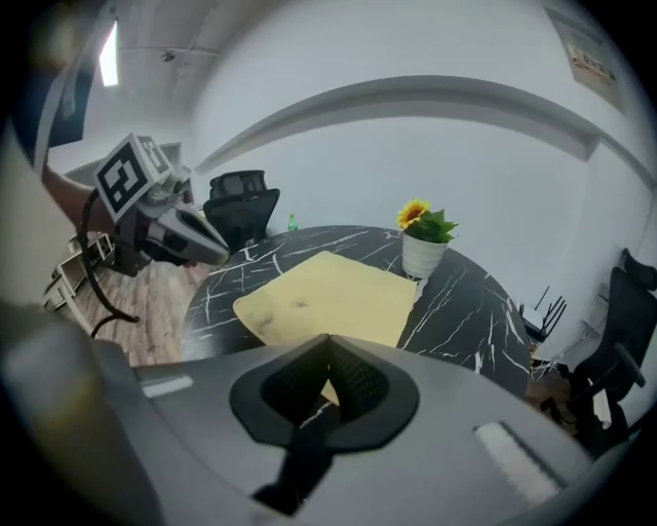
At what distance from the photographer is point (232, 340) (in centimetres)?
19.6

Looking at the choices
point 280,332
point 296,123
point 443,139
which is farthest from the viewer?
point 296,123

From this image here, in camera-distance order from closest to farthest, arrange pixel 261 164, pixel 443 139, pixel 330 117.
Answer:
1. pixel 443 139
2. pixel 330 117
3. pixel 261 164

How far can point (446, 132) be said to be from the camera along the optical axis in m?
0.54

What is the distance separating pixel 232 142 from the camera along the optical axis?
4.491 ft

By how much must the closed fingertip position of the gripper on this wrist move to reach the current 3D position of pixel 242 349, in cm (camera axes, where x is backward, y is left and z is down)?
(-7.9, 12.0, 7.8)

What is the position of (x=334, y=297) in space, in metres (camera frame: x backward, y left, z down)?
(-0.290, -0.005, 0.074)

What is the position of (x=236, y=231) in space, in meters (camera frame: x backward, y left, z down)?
(-1.001, 0.683, -0.195)

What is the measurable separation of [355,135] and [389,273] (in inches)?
35.74

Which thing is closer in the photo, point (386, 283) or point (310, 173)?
point (386, 283)

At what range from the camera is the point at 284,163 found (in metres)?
1.20

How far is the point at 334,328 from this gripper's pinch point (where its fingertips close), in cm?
13.2

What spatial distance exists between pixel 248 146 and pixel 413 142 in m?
1.65

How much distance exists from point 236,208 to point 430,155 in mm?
1121

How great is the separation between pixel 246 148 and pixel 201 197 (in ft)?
7.90

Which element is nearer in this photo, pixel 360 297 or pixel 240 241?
pixel 360 297

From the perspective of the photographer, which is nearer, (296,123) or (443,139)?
(443,139)

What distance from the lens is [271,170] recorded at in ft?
4.32

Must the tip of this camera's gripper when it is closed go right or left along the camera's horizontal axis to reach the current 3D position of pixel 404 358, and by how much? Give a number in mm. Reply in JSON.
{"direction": "right", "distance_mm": 46}

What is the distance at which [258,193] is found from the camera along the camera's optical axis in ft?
2.85

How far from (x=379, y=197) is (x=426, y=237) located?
68.9 centimetres

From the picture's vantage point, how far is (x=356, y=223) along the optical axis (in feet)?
3.45

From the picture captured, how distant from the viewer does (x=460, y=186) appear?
2.013 ft

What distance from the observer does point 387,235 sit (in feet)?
1.98

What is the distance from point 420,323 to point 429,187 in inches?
30.89

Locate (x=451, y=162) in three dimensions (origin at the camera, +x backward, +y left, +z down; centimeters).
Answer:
(-59.4, -60.6, -48.7)

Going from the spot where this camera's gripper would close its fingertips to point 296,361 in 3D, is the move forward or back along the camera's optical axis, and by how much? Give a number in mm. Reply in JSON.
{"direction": "back", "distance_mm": 33}
